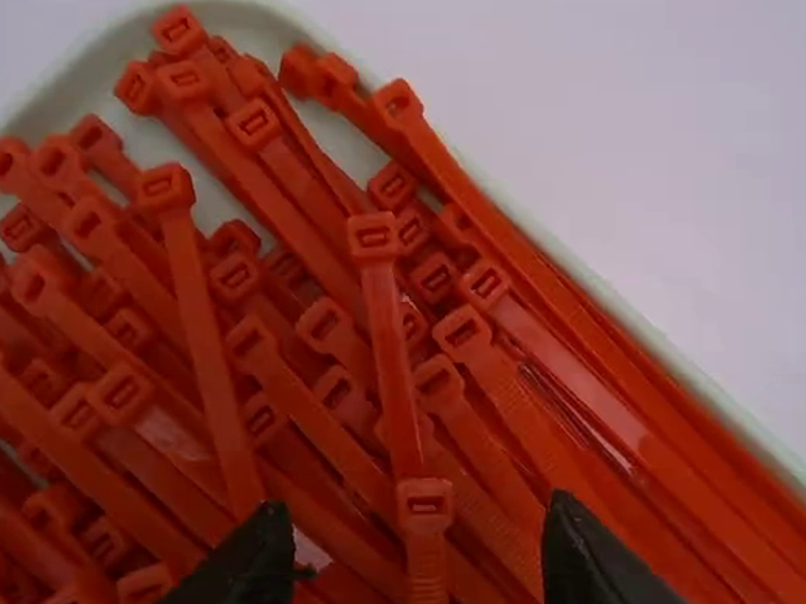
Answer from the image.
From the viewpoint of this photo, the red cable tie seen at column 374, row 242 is 10.8cm away.
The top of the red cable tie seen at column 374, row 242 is 2.7cm above the table.
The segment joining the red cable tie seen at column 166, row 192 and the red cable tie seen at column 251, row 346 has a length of 3.2cm.
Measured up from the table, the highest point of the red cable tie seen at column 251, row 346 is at 2.2cm.
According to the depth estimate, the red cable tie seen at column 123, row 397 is 10.2cm from the camera.
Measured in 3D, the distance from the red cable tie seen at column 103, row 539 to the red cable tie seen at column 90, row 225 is 5.7cm.
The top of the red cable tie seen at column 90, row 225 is 2.4cm above the table.
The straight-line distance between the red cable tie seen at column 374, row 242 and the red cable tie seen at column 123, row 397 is 5.0cm.
